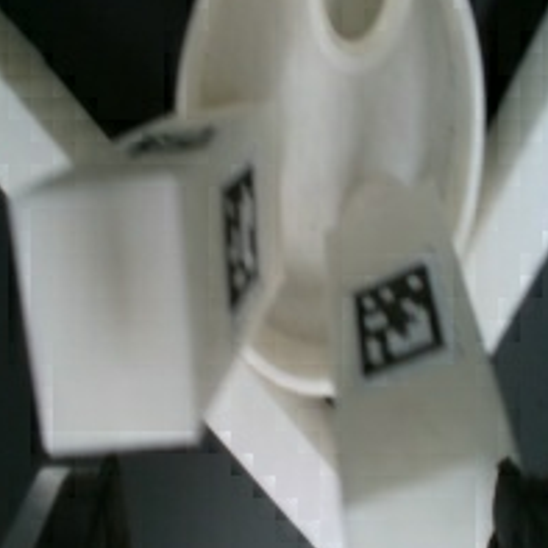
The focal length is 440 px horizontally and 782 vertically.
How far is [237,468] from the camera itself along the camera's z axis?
8.05 inches

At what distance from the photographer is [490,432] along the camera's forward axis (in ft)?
0.290

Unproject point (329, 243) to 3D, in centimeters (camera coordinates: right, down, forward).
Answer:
(1.8, -0.6, 14.3)

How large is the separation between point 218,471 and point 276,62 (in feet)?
0.357

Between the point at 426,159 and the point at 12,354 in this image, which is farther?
the point at 12,354

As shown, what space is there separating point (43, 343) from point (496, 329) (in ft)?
0.452

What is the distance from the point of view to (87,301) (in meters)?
0.093

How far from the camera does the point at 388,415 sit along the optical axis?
3.94 inches

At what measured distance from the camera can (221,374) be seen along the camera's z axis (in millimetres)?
110

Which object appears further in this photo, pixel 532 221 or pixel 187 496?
pixel 187 496

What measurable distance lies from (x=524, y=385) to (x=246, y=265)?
0.436 ft

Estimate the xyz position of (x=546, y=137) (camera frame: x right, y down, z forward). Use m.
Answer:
(0.086, -0.024, 0.138)

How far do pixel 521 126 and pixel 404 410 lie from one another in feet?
0.271

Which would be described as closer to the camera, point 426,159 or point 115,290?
point 115,290

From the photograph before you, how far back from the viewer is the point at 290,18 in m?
0.157

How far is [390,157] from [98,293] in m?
0.109

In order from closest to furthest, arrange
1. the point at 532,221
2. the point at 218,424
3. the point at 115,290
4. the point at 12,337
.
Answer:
1. the point at 115,290
2. the point at 532,221
3. the point at 218,424
4. the point at 12,337

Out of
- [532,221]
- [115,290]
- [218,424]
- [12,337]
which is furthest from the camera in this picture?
[12,337]

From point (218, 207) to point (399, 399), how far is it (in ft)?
0.164

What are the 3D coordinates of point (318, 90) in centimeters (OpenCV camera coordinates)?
(1.6, -3.8, 16.1)

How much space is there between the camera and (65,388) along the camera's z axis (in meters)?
0.097

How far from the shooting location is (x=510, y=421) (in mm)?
189

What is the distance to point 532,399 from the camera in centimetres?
18.6
